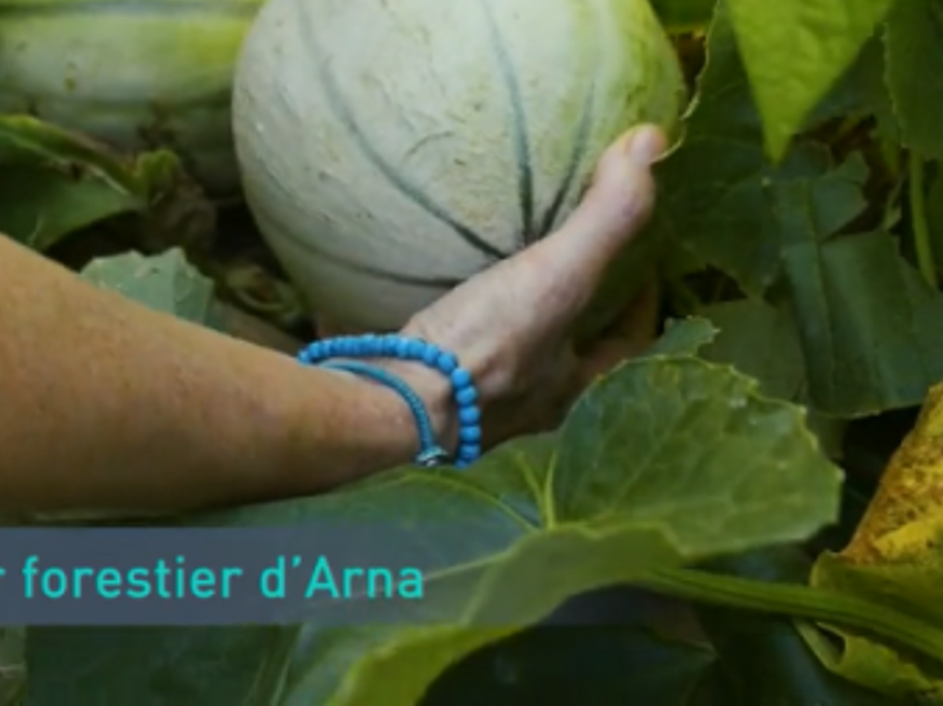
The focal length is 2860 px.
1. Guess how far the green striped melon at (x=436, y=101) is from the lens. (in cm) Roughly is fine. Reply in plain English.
The camera is separated from the green striped melon at (x=436, y=101) by 100 centimeters.
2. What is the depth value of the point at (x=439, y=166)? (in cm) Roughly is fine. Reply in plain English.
The point at (x=439, y=166) is at a depth of 100 centimeters.
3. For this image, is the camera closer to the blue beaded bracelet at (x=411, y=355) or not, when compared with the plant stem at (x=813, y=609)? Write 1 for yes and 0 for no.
0
